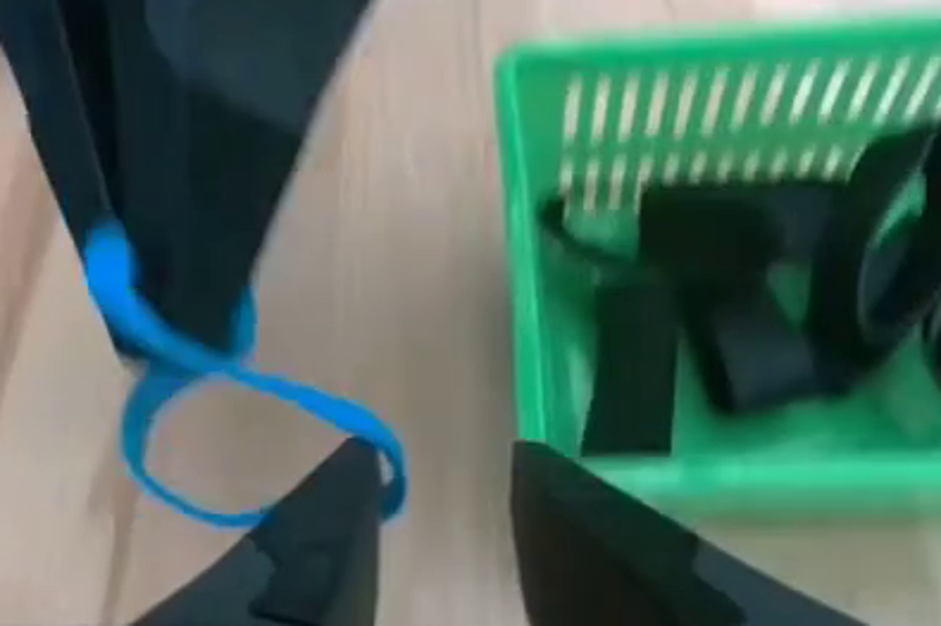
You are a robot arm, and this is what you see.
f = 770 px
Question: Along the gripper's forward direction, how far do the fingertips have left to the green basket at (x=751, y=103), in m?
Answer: 0.105m

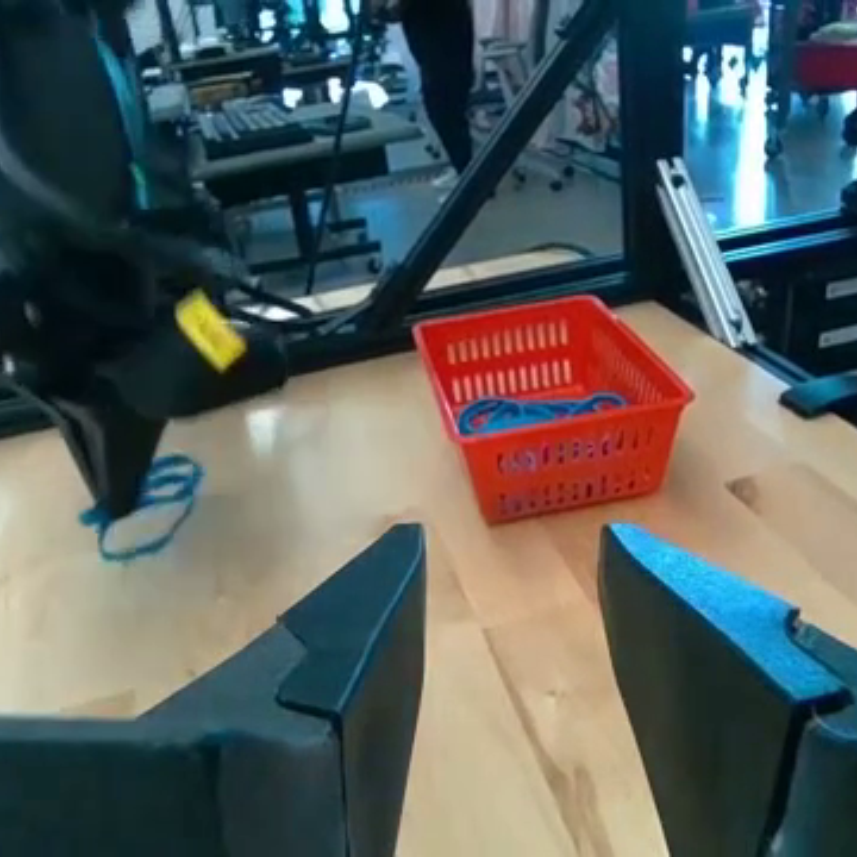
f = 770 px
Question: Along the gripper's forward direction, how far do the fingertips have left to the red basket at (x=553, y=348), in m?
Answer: 0.370m

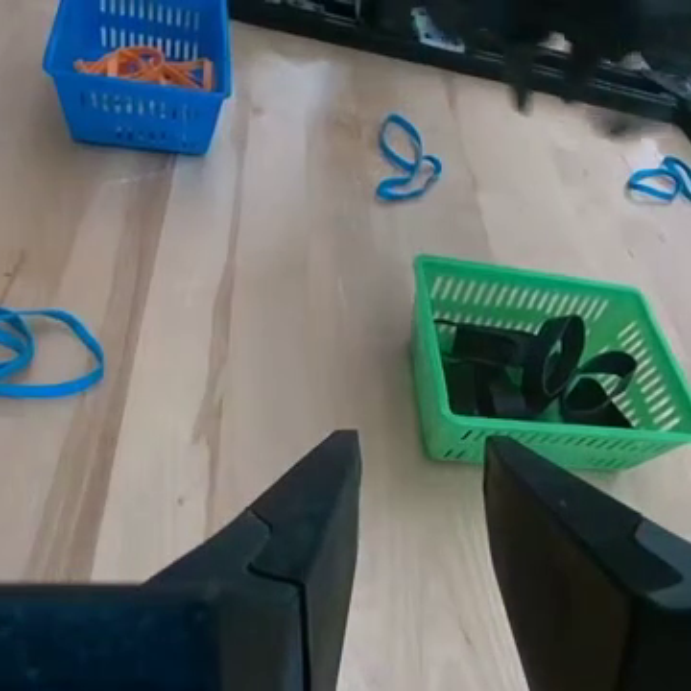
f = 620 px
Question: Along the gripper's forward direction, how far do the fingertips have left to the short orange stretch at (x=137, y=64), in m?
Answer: 0.400m

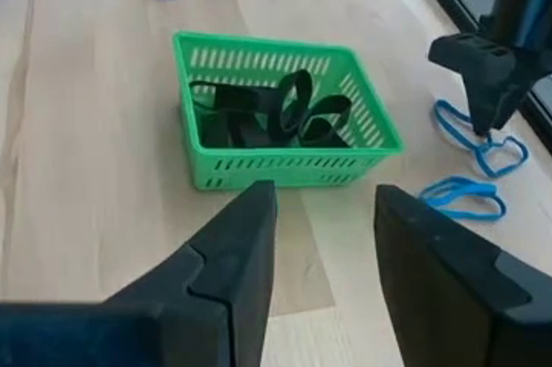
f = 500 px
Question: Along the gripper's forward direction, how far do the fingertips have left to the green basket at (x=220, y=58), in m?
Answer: 0.274m

